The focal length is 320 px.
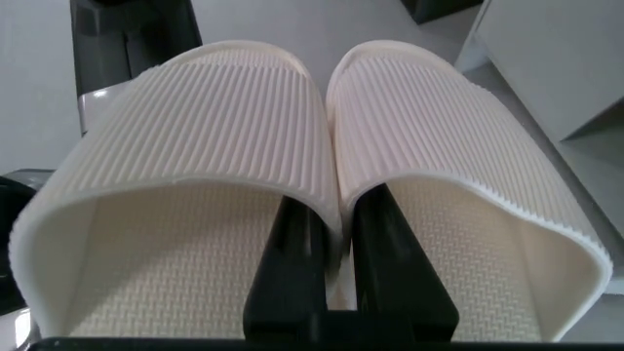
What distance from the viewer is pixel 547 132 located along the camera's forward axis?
0.575 m

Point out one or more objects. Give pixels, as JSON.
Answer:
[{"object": "cream slippers", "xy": [215, 127]}]

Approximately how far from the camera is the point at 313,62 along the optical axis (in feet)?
2.984
